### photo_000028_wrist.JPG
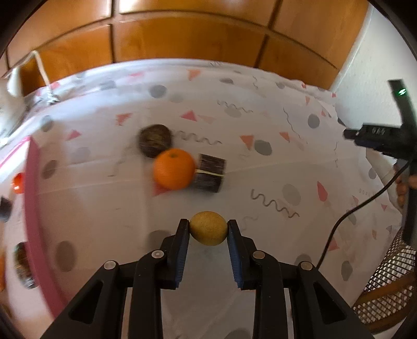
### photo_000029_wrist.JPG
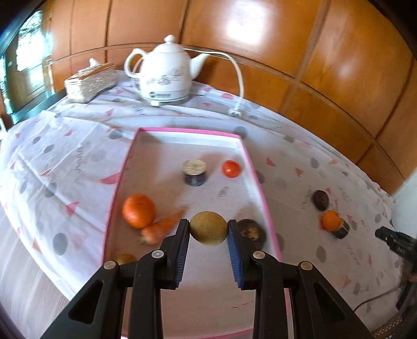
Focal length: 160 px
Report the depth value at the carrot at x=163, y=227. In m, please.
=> 0.17 m
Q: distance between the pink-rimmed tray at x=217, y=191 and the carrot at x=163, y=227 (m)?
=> 0.10 m
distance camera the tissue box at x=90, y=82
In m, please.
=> 0.33 m
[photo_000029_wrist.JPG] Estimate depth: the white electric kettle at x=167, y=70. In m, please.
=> 0.31 m
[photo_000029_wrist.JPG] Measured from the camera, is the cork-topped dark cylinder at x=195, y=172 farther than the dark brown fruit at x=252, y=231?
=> yes
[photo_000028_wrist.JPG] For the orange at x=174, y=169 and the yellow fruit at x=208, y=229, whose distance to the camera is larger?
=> the orange
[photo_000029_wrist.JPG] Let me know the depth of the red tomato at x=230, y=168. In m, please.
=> 0.24 m
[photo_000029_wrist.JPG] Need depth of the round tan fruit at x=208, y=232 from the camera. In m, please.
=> 0.10 m
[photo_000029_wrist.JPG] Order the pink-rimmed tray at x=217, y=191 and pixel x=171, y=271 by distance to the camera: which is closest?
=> pixel x=171, y=271
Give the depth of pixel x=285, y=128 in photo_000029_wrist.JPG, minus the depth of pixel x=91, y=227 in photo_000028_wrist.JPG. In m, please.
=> 0.30 m
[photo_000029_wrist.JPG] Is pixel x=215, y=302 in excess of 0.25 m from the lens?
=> no
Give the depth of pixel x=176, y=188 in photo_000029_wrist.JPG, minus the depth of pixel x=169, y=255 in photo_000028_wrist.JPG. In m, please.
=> 0.15 m
